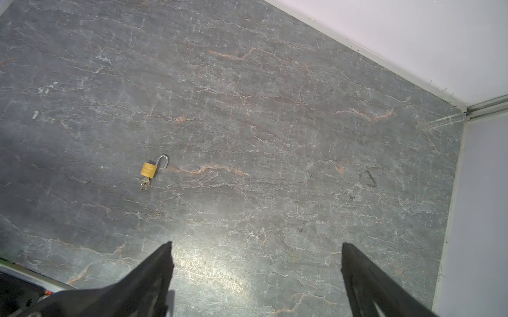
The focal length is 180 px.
Only counting the approach direction, the small brass padlock at pixel [149, 169] is forward of the fingertip plane by 0.243 metres.
Seen from the wrist camera, the small brass padlock at pixel [149, 169] is offset from the fingertips by 0.212 metres to the left.
